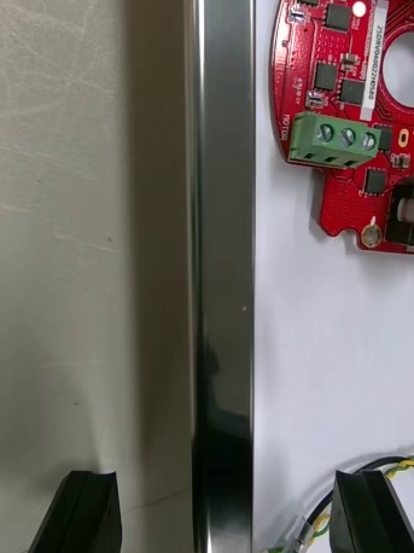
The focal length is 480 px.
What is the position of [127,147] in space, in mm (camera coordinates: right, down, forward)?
(-17, -27, 101)

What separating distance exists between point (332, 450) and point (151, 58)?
0.365 feet

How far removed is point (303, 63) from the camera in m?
0.105

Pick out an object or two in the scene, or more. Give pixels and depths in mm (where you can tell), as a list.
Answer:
- metal tray (221, 169)
- circuit board (398, 73): 115 mm
- bench (54, 169): 96 mm

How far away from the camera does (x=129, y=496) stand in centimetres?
11.9

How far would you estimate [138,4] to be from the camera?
9.5 cm

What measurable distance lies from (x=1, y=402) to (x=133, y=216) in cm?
4.8

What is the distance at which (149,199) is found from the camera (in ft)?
0.343

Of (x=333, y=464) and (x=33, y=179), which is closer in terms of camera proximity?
(x=33, y=179)

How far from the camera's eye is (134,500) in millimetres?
119

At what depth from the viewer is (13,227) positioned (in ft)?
0.313

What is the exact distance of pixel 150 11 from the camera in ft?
0.316

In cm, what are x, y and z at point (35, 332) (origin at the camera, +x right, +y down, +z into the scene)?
(-3.6, 1.2, 10.1)

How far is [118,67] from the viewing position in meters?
0.096

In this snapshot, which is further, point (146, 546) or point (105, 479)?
point (146, 546)

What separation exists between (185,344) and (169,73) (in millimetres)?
62

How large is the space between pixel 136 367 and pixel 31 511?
0.128 feet
